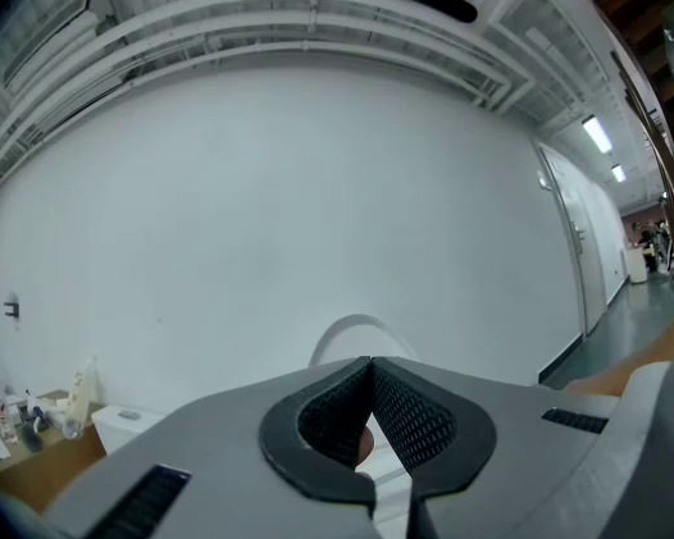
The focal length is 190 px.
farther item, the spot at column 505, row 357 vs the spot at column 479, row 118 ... spot at column 479, row 118
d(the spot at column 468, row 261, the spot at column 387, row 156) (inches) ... 25.6
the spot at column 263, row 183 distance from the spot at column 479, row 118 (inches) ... 67.4
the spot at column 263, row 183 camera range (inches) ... 29.4
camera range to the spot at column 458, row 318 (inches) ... 29.0
